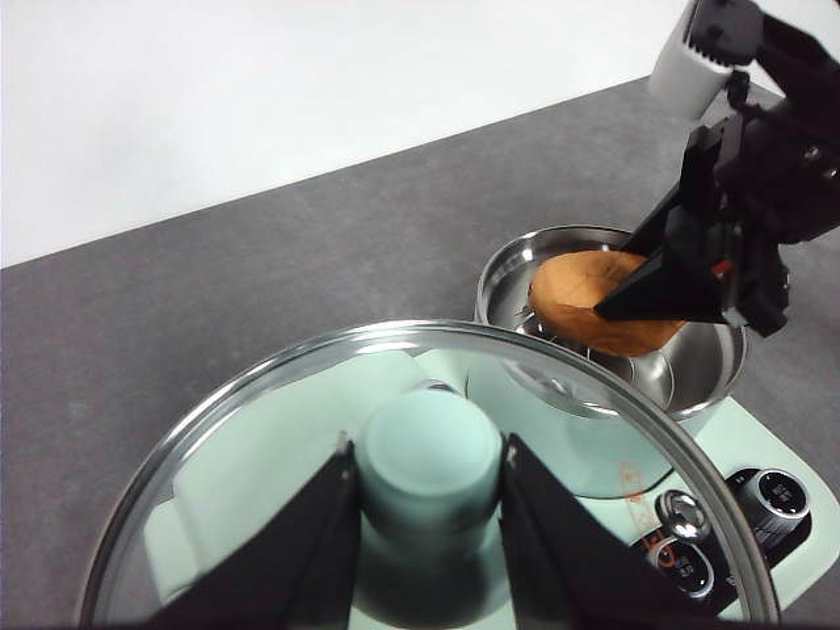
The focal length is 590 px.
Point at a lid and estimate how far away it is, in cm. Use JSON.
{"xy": [418, 403], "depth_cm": 12.5}
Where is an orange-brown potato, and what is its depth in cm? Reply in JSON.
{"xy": [570, 282], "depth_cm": 36.0}
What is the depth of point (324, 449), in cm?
19.3
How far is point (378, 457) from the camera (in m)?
0.11
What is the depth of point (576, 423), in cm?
33.3
